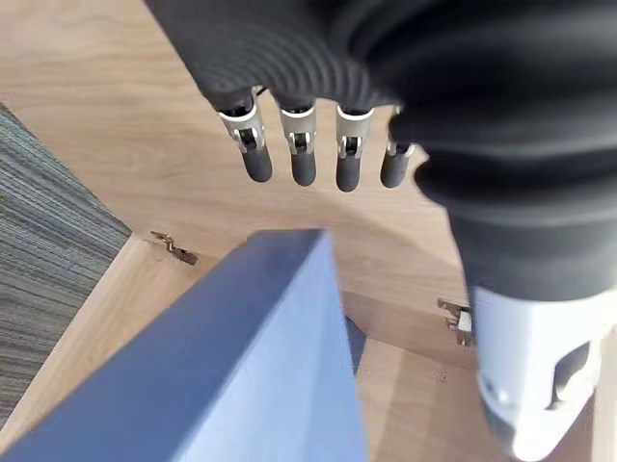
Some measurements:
Prompt: is pixel [551, 217] closer than 3 centimetres to the camera
Response: No.

Prompt: Pixel [133, 299] to pixel [395, 237], how far, in centimetres? Roughly is fine. Don't use digits.
Response: Fifty-five centimetres.

Prompt: What's the distance between pixel [344, 89] and pixel [551, 217], in centimetres? Roughly is fine. Don't use digits.
Response: Five centimetres.

Prompt: Please tell me the depth of pixel [344, 89] as seen from the camera. (Unit: centimetres) Roughly is fine. Don't use digits.
Response: Seven centimetres.

Prompt: depth from camera for pixel [211, 21]
(Unit: centimetres) Roughly is fine. Don't use digits.
Response: Seven centimetres.

